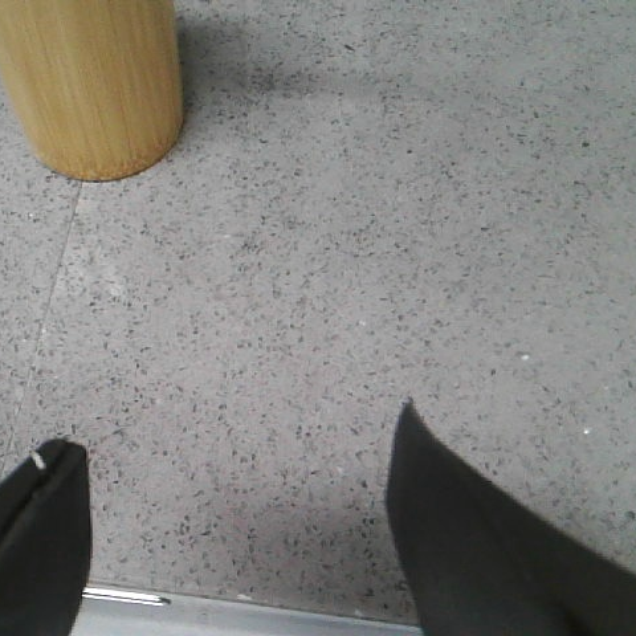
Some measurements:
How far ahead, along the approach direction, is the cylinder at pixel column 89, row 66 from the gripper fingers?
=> Depth-wise, along the approach, the cylinder at pixel column 89, row 66 lies in front of the fingers by 17.6 cm.
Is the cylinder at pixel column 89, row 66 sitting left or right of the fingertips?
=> To line up with the cylinder at pixel column 89, row 66, the gripper must shift left.
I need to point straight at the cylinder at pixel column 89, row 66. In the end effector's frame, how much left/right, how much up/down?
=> Aligning the claw with the cylinder at pixel column 89, row 66 in the end effector's frame takes 5.7 cm left and 6.7 cm up.
